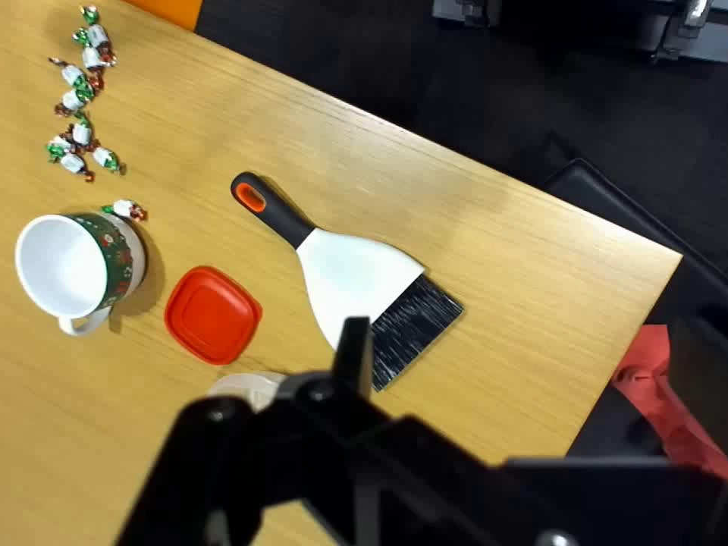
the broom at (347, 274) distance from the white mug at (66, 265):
0.357 m
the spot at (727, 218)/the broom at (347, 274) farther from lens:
the spot at (727, 218)
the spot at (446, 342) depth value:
0.644 m
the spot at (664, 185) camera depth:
1.259 m
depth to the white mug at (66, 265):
0.729 m
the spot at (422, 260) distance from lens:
0.630 m
